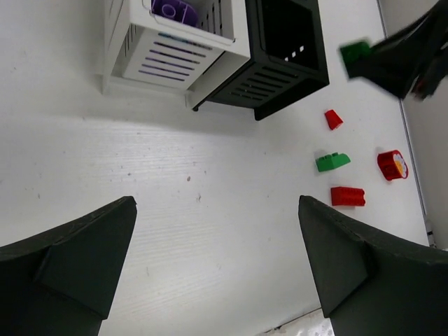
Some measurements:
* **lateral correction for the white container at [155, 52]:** Left.
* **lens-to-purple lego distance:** 27 centimeters.
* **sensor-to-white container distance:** 25 centimeters.
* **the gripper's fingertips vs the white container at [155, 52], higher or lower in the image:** Lower.
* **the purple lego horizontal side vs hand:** Left.
